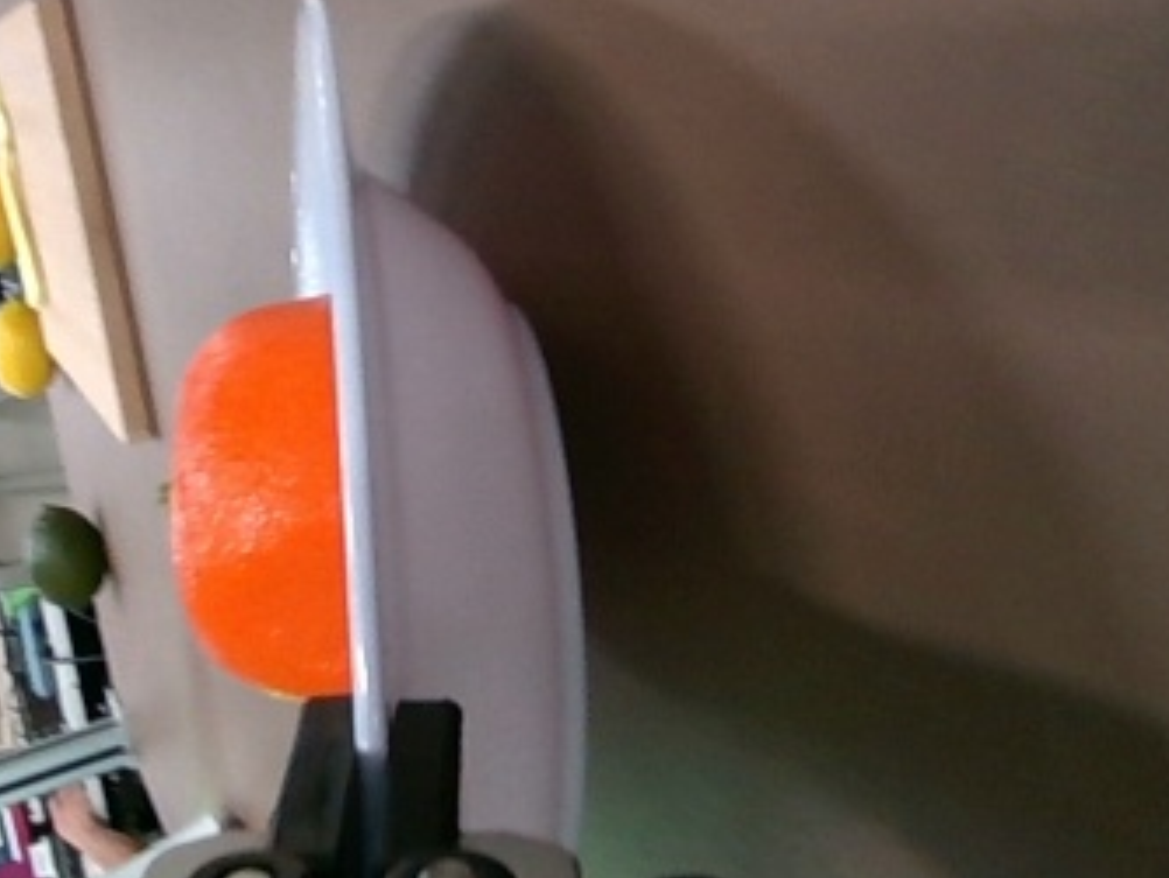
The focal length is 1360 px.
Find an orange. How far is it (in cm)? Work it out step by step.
Pixel: (260, 425)
Opposite edges: (247, 312), (264, 686)
Size in pixels = sqrt((264 - 247)**2 + (686 - 312)**2) = 374 px
Physical size ~ 6.1 cm
Distance = focal length * physical size / size in pixels = 1360 * 6.1 / 374 = 22.2 cm
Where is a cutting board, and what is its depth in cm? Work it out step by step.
Pixel: (26, 50)
Opposite edges: (19, 5), (109, 429)
Size in pixels = sqrt((109 - 19)**2 + (429 - 5)**2) = 433 px
Physical size ~ 24.6 cm
Distance = focal length * physical size / size in pixels = 1360 * 24.6 / 433 = 77.3 cm
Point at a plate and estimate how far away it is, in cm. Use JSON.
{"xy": [453, 459], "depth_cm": 17.5}
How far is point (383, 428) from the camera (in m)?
0.171
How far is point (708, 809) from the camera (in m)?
0.232
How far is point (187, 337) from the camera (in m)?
0.586
